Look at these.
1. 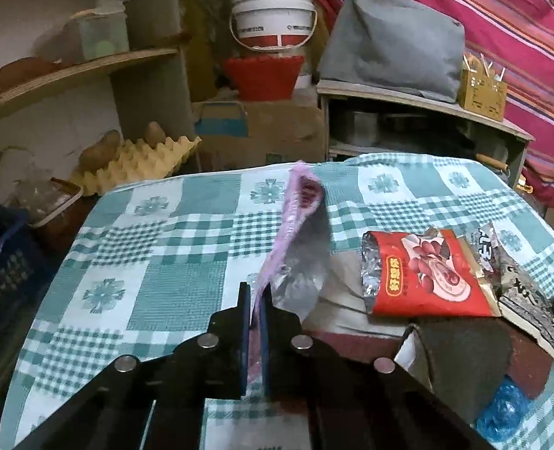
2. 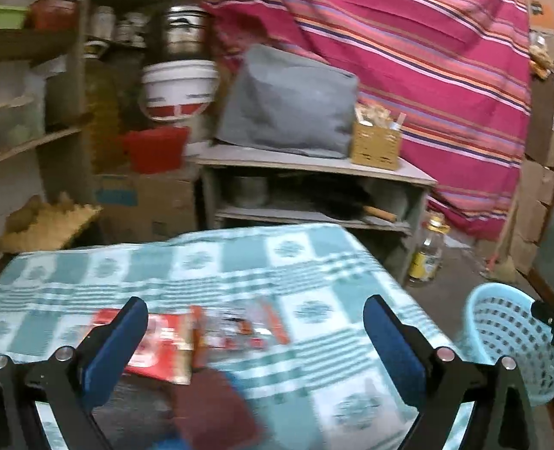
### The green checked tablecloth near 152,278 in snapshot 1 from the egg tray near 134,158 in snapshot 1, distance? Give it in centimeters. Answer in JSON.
{"answer_cm": 49.0}

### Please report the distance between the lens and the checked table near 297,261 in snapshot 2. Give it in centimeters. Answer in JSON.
{"answer_cm": 44.1}

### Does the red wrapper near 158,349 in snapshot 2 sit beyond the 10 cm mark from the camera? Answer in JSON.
{"answer": true}

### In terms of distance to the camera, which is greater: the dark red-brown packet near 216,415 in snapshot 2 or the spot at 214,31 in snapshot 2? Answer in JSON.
{"answer": "spot at 214,31 in snapshot 2"}

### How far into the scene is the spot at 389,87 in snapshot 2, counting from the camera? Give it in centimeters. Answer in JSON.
{"answer_cm": 94.4}

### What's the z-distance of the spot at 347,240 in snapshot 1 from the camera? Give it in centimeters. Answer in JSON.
{"answer_cm": 26.6}

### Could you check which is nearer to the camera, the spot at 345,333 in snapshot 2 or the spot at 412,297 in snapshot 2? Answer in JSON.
{"answer": "spot at 345,333 in snapshot 2"}

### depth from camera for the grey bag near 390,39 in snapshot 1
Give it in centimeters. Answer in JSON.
{"answer_cm": 60.7}

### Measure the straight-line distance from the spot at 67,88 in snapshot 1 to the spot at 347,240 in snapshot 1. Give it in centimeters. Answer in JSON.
{"answer_cm": 70.5}

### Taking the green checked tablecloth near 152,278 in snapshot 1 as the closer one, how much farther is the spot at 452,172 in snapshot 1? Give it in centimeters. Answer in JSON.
{"answer_cm": 15.3}

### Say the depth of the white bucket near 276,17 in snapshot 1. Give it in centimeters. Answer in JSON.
{"answer_cm": 67.3}

